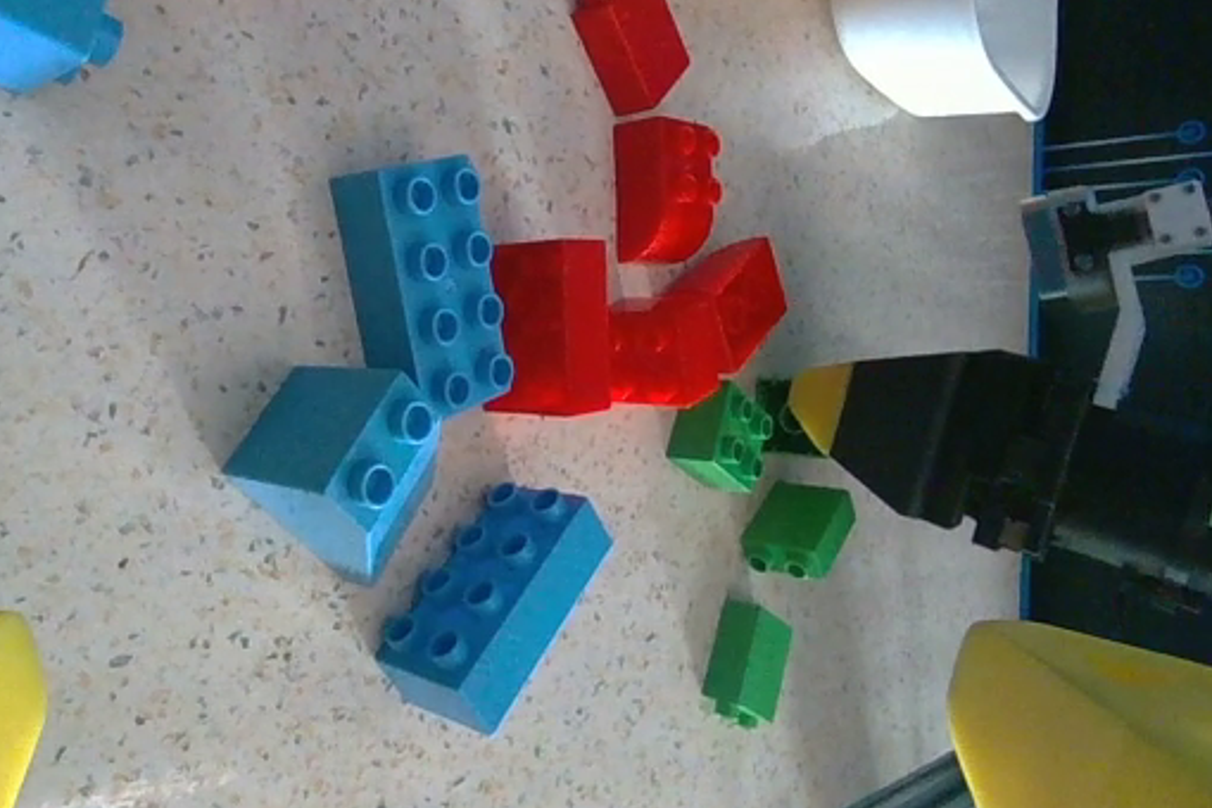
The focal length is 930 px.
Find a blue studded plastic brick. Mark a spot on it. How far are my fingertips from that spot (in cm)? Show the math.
Where the fingertips would meet: at (492, 664), depth ≈ 9.3 cm
Blue studded plastic brick: at (488, 611), depth ≈ 22.9 cm
Ahead = object depth − fingertip depth = 22.9 − 9.3 = 13.6 cm
Right of the fingertips ≈ 0.1 cm
Down from the fingertips ≈ 3.7 cm
Distance = √(ahead² + right² + down²) = √(13.6² + 0.1² + 3.7²) = 14.1 cm
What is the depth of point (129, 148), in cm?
19.2
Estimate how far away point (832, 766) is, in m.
0.435
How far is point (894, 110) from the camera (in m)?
0.499
